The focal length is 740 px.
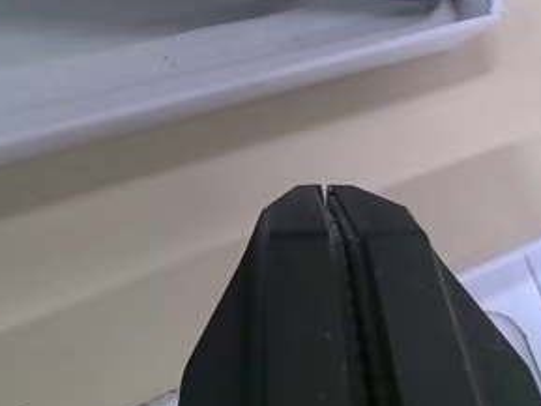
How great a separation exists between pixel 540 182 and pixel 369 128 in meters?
0.056

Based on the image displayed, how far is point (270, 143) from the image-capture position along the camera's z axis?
185mm

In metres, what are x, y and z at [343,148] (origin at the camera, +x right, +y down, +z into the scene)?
(0.019, -0.014, 0.192)

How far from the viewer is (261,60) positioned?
18.0 cm

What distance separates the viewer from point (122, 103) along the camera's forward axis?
0.167 meters

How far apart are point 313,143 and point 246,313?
12.1cm

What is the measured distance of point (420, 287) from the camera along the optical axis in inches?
2.80

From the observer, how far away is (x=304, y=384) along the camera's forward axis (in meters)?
0.062

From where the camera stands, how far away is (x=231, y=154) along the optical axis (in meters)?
0.181

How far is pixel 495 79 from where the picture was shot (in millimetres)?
213

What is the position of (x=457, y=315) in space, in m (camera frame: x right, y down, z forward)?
(0.018, 0.011, 0.072)

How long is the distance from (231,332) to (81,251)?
0.106m

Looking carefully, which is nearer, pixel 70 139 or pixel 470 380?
pixel 470 380

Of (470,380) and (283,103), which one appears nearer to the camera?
(470,380)

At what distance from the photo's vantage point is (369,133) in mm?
196

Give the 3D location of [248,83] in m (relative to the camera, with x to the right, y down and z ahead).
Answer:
(-0.005, -0.029, 0.178)

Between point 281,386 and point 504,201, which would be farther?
point 504,201

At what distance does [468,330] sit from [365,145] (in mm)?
127

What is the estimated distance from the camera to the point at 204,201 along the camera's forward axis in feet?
0.588

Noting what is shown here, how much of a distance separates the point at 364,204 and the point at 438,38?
4.65 inches

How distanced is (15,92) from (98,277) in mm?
46
